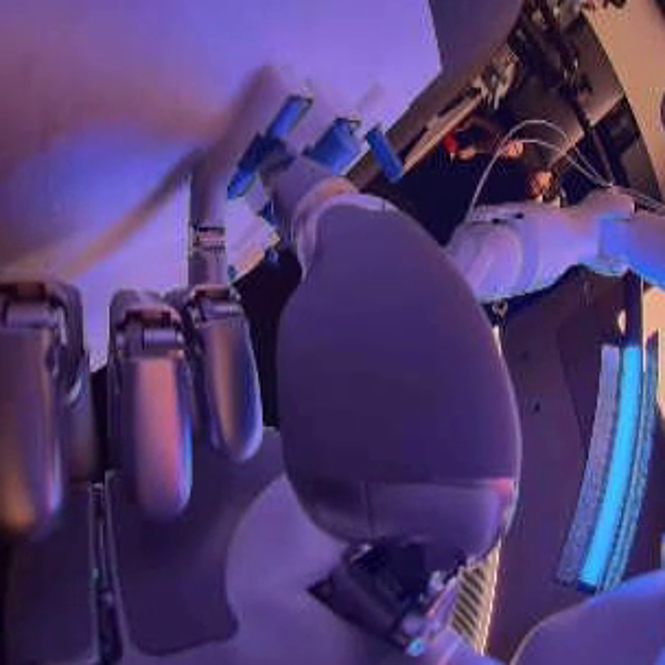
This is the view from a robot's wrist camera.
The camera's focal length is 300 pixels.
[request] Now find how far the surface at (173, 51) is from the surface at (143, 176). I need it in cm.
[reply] ~5 cm
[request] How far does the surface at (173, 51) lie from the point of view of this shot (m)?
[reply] ~0.05 m
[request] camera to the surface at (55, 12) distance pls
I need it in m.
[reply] ~0.02 m
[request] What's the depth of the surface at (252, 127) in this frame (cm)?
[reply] ~10 cm
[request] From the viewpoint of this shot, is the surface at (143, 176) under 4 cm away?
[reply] No
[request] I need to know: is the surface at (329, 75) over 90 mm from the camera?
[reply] Yes
